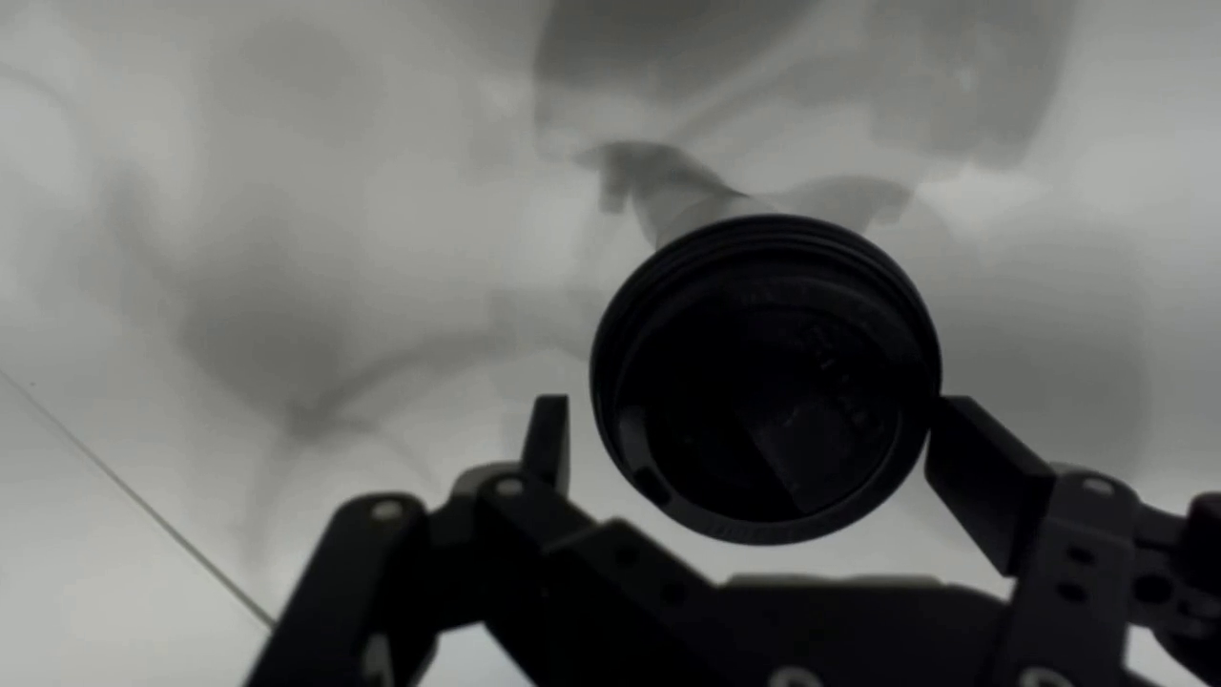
Q1. What gripper opening do I need for the lid? Tell me briefly.
A1. I'd put it at 7.8 cm.

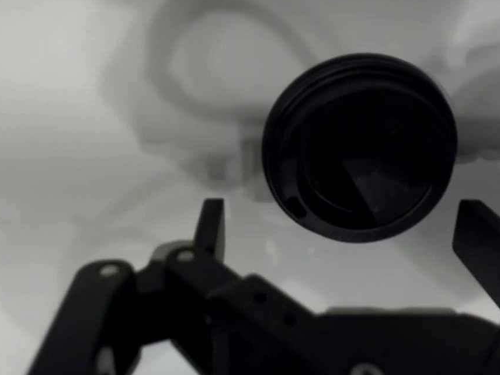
Q2. What gripper opening do I need for the round lid? Tell me briefly.
A2. I'd put it at 6.9 cm.

